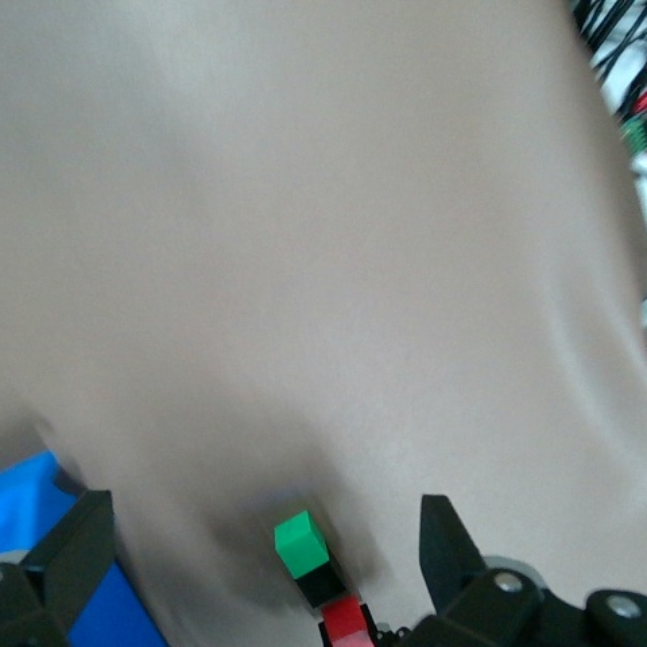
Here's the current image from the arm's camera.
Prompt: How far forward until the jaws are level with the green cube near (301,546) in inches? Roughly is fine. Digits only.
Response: 10

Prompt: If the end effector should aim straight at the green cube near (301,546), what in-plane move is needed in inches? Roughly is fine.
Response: right: 0 / down: 6

